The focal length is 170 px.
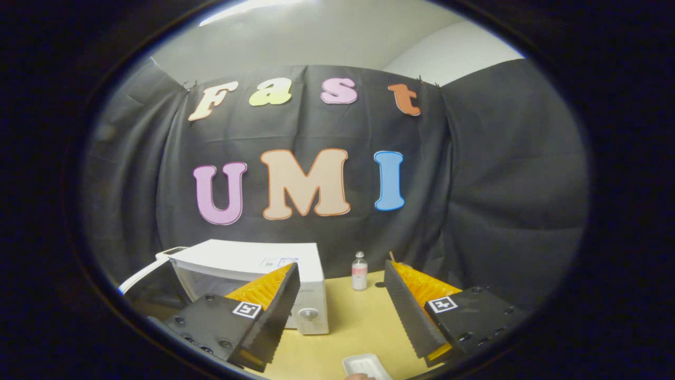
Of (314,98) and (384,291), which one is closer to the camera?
(384,291)

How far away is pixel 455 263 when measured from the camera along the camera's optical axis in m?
0.765

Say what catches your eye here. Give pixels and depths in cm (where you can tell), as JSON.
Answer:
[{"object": "small clear bottle", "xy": [360, 271]}, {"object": "microwave oven", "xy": [253, 264]}, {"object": "white tray", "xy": [367, 365]}, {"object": "knob", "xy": [309, 314], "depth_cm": 27.5}]

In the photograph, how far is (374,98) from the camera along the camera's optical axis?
2.454 ft

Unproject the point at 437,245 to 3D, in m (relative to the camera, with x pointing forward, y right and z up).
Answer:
(0.846, 0.595, -0.351)

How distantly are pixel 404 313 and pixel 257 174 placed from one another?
71.2 cm

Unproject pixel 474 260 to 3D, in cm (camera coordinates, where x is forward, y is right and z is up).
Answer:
(62.8, 74.4, -41.1)

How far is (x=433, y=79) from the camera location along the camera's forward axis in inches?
35.60

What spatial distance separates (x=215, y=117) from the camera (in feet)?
1.991

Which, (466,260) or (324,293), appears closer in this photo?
(324,293)

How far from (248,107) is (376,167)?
0.718m

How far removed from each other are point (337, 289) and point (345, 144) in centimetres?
70.3

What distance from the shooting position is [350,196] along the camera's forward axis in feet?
2.378

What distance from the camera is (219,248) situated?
0.450 m

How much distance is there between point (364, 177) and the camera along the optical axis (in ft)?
2.424

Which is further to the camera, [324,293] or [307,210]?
[307,210]

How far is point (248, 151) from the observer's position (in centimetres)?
64.4

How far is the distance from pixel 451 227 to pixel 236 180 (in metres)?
1.151
